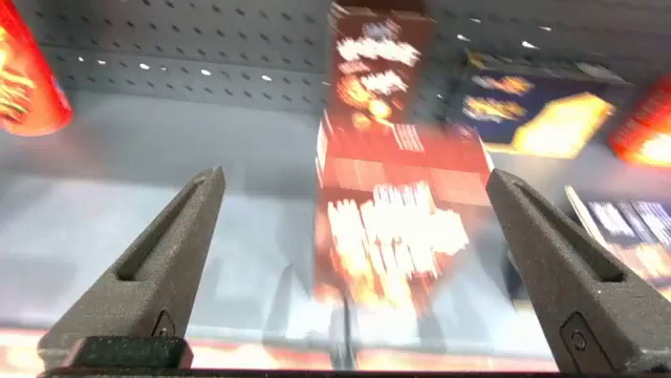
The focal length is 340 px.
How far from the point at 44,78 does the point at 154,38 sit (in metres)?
0.119

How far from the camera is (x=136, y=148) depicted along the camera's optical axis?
0.382 meters

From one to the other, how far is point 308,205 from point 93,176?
22.4 centimetres

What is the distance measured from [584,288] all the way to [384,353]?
8.19 inches

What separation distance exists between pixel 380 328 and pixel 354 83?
0.785 feet

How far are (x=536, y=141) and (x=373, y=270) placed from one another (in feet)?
1.008

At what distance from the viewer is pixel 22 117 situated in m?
0.365

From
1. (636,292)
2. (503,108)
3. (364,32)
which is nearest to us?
(636,292)

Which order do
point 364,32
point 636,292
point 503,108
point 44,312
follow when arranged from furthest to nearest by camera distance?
point 503,108 > point 364,32 > point 44,312 > point 636,292

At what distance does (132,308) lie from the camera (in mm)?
68

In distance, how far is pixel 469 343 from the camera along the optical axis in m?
0.265

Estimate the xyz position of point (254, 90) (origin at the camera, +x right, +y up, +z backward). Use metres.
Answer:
(-0.100, 0.122, -0.431)

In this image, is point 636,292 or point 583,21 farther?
point 583,21

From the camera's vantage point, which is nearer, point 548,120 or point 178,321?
point 178,321

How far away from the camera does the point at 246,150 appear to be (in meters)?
0.395

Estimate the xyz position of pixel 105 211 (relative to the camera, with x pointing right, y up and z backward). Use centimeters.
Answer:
(-21.6, -2.2, -32.2)

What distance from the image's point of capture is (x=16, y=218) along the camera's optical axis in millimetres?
310

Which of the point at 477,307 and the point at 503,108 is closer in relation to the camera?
the point at 477,307

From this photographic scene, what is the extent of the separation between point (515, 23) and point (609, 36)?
4.15 inches

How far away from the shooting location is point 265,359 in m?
0.249

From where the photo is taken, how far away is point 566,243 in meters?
0.089

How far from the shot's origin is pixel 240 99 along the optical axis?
441 millimetres

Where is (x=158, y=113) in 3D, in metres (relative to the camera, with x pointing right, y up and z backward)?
(-0.218, 0.093, -0.426)
